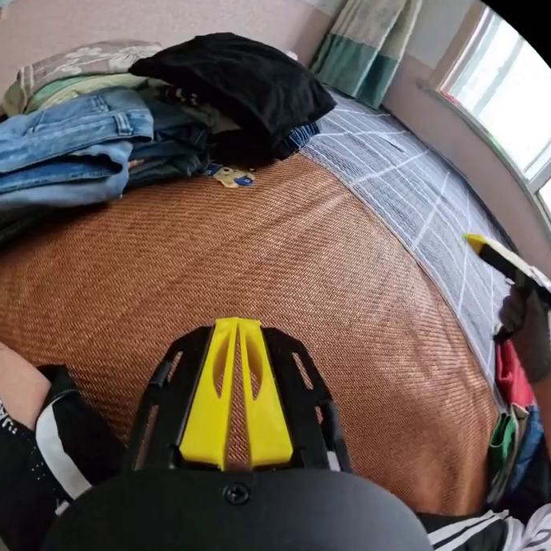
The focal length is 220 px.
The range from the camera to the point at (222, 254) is 48.5 centimetres.
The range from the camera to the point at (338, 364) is 46.3 centimetres.
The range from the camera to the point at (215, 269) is 46.2 centimetres.
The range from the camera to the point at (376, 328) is 55.9 centimetres.
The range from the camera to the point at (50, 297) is 29.5 centimetres.
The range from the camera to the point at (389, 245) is 77.1 centimetres.
